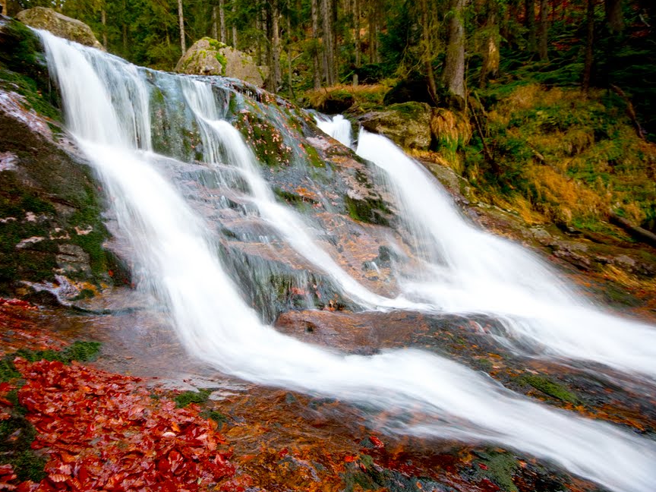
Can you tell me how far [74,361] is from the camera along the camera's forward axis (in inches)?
109

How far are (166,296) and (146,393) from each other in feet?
7.00

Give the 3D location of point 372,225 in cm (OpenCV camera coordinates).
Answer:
(104, -50, 827)

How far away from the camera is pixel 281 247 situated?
6.18 meters

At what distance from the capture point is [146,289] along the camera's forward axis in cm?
447

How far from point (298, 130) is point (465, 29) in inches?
295

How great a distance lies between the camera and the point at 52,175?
4644 millimetres

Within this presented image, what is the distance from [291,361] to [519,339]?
349cm

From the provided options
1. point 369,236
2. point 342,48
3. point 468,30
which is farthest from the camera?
point 342,48

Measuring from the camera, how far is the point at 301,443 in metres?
2.39

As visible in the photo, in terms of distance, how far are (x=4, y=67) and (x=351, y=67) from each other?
20671 mm

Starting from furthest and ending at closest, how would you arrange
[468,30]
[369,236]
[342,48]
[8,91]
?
[342,48] → [468,30] → [369,236] → [8,91]

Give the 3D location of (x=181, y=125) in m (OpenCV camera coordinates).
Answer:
(-3.50, -2.85, 7.85)

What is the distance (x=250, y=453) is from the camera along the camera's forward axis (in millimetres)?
2204

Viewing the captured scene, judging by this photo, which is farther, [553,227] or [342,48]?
[342,48]

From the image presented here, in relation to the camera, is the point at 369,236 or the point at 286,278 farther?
the point at 369,236

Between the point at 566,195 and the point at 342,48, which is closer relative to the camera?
the point at 566,195

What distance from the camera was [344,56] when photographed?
2553 centimetres

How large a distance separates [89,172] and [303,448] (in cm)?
534

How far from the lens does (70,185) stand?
4762 millimetres

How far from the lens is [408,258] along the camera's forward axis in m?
7.77

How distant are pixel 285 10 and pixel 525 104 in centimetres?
1437

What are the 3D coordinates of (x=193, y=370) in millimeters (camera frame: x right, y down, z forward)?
(-1368, 1262, 3326)
